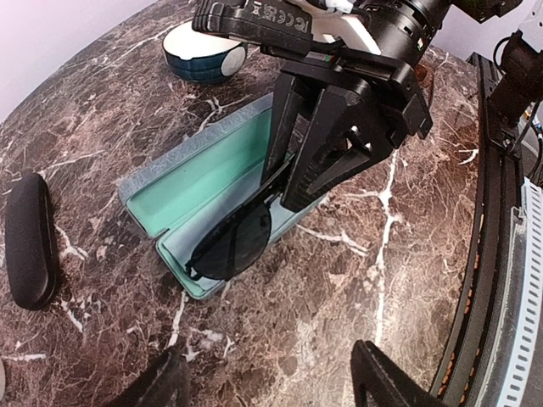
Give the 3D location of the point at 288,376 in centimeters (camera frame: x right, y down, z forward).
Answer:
(1.9, 13.7, 20.5)

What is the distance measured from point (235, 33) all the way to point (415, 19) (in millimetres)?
126

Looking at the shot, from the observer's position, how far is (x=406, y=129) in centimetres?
15.0

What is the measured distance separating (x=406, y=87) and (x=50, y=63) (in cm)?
61.0

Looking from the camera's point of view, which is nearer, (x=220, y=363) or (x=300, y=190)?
(x=300, y=190)

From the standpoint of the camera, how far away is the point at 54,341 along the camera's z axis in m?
0.206

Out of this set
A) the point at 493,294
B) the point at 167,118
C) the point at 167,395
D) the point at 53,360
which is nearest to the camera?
the point at 167,395

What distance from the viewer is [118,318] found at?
0.731 feet

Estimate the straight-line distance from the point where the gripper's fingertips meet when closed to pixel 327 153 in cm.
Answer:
11.2

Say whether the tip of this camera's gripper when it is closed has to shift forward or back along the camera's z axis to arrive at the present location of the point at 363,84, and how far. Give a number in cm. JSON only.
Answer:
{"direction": "forward", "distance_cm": 4.4}

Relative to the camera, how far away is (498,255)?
0.250 m

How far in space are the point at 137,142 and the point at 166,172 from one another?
156 millimetres

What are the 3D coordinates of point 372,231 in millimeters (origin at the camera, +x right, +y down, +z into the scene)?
(104, 26, 265)

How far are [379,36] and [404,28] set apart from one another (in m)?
0.021

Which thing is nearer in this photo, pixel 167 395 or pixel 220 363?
pixel 167 395

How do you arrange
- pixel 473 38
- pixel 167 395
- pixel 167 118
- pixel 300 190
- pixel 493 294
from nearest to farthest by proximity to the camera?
pixel 167 395 < pixel 300 190 < pixel 493 294 < pixel 167 118 < pixel 473 38

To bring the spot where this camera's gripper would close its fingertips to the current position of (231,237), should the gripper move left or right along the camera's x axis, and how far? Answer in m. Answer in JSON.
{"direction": "left", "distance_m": 0.023}

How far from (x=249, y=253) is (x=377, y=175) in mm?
181

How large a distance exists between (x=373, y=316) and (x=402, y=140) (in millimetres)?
148

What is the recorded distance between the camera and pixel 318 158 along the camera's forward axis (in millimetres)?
162

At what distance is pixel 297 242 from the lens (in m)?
0.261

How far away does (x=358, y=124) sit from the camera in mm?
151

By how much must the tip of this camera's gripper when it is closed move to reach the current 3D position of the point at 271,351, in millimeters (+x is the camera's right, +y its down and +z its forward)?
(3, 64, 122)

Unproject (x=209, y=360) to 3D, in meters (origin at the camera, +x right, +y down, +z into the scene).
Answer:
(-0.045, 0.126, 0.210)

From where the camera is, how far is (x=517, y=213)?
27.0cm

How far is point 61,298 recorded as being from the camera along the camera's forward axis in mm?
227

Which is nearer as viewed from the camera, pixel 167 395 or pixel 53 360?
pixel 167 395
